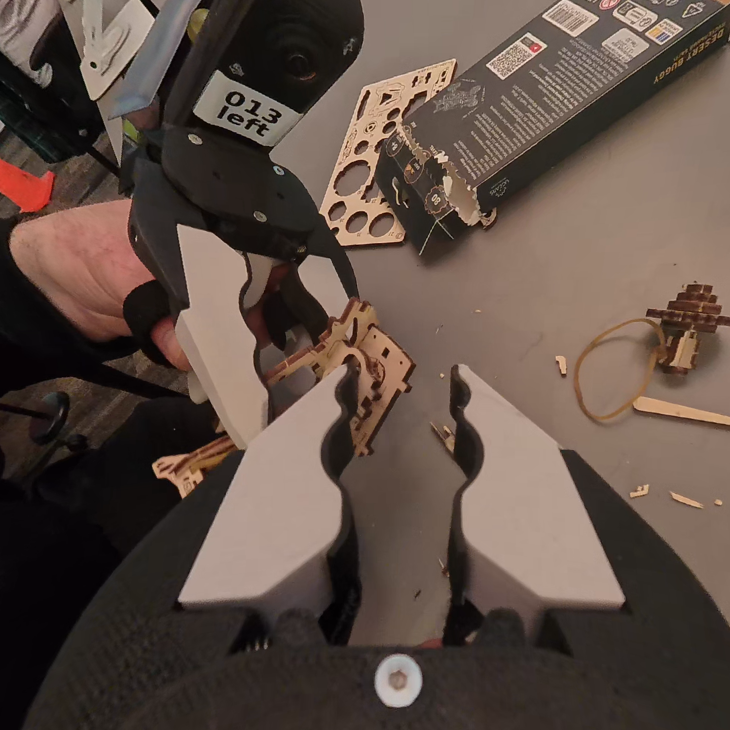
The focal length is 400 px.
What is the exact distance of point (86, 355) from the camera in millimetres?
268

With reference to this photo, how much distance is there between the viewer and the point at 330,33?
16.1 centimetres

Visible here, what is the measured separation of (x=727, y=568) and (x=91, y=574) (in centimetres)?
33.6

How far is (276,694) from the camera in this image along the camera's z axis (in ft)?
0.148

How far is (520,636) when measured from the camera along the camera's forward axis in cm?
5.1

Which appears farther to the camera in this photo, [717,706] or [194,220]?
[194,220]

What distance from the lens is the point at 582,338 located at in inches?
7.95

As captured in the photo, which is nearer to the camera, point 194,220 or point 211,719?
point 211,719

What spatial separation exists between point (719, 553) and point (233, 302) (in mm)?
219

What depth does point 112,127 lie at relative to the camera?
688mm

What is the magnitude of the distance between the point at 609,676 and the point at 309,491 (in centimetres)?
5.8

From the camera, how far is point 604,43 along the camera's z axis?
0.772ft

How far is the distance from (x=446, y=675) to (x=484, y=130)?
11.22 inches

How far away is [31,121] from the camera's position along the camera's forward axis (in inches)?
66.27

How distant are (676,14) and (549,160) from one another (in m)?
0.089

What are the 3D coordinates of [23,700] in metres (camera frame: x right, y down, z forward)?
(-0.154, 0.154, 0.182)

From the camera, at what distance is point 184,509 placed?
7.9 cm

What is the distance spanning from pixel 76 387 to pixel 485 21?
2157mm

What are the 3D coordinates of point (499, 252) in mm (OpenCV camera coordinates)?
(86, -68, 249)

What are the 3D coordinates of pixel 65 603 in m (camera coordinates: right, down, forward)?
(-0.164, 0.134, 0.226)
